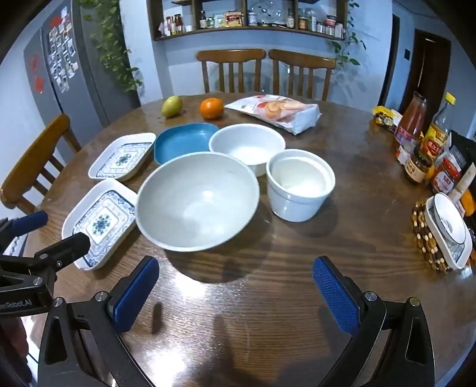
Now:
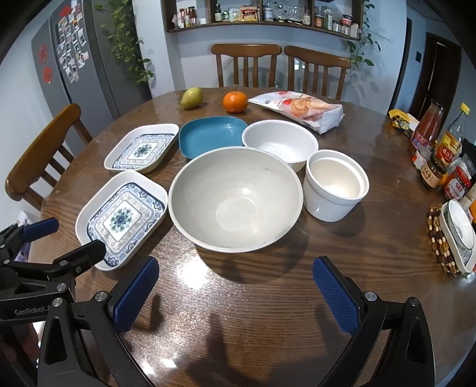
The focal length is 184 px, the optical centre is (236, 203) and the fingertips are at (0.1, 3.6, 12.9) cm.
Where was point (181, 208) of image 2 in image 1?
[148, 213]
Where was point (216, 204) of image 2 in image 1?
[183, 208]
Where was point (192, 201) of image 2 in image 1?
[159, 206]
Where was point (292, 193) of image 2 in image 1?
[251, 194]
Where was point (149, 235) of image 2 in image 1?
[124, 238]
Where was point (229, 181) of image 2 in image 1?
[195, 185]
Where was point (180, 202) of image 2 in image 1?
[146, 207]
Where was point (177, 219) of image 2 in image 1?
[141, 223]
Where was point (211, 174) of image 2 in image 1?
[177, 179]
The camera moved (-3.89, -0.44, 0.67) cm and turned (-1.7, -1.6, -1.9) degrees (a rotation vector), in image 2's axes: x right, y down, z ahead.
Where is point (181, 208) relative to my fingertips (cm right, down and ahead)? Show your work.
In image 1: (148, 213)
Lens distortion: too large to triangulate
Depth ~ 19.3 cm
Right of the camera = (x - centre x) * depth / focal length = (181 - 236) * 19.3 / 184 = -5.8 cm
Down from the camera = (y - centre y) * depth / focal length = (208 - 203) * 19.3 / 184 = 0.5 cm
From the fingertips = (right, down, depth) - fingertips = (-5.8, 0.5, 19.3) - (0.1, 3.6, 12.9) = (-5.9, -3.1, 6.4) cm
Is that point where the fingertips would close? no
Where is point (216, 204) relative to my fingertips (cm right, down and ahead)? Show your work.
In image 1: (183, 208)
Lens distortion: small
Without the rotation = (183, 208) rotated by (1.7, 1.6, 1.9) degrees = (188, 201)
Disparity in x = 188 - 216 = -28 px
Pixels from centre = 188 - 236 = -48 px
Depth = (focal length * move right - pixels from centre * move ahead) / disparity = (184 * (-3.89) - (-48) * 0.67) / (-28) = (-715.76 - (-32.16)) / (-28) = -683.6 / (-28) = 24.4 cm
Right of the camera = (x - centre x) * depth / focal length = (216 - 236) * 24.4 / 184 = -2.7 cm
Down from the camera = (y - centre y) * depth / focal length = (204 - 203) * 24.4 / 184 = 0.1 cm
From the fingertips = (right, down, depth) - fingertips = (-2.7, 0.1, 24.4) - (0.1, 3.6, 12.9) = (-2.8, -3.5, 11.5) cm
Is that point where the fingertips would close? no
